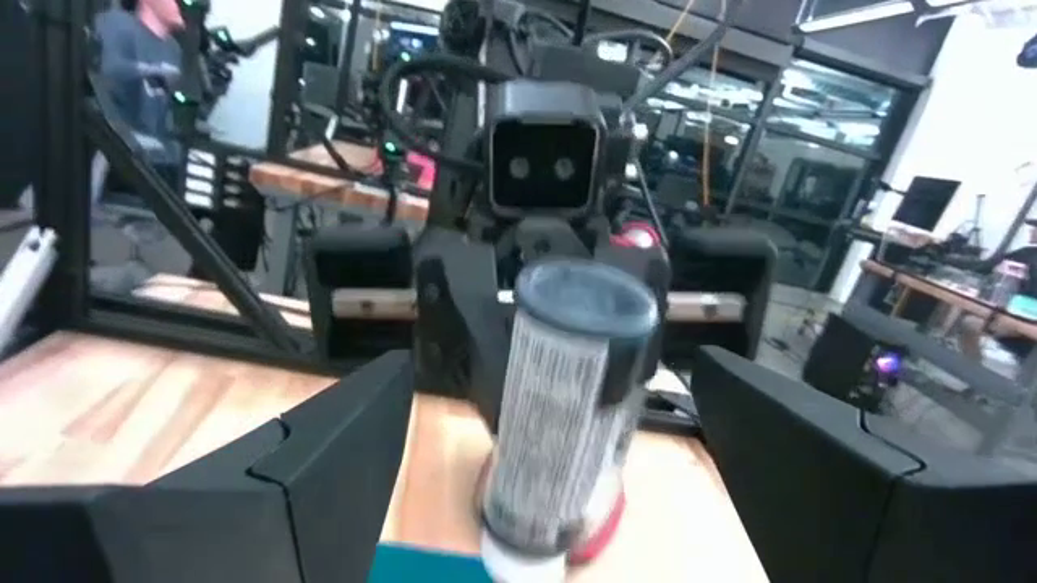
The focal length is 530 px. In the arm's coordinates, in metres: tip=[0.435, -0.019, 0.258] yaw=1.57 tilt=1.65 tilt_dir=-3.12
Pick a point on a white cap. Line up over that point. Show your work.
White cap: at (509, 561)
Going straight down, the gripper lands at: (568, 377)
Error right in the image ≈ 0.000 m
Error up in the image ≈ 0.015 m (as if seen from straight overhead; perspective puts the point's pixel below the landing spot)
Image right, in the arm's axes = (cos(yaw), sin(yaw)) = (cos(1.57), sin(1.57)) = (0.001, 1.000)
Image up, in the arm's axes = (-sin(yaw), cos(yaw)) = (-1.000, 0.001)
Move = error right * image right + error up * image up = 0.000 * (0.001, 1.000) + 0.015 * (-1.000, 0.001) = (-0.015, 0.000) m
New position = tip + move = (0.435, -0.019) + (-0.015, 0.000) = (0.420, -0.019) m
Length of the move = sqrt((-0.015)^2 + 0.000^2) = 0.015 m
Lined up before the move (within 0.02 m)? 0.015 < 0.02, so yes
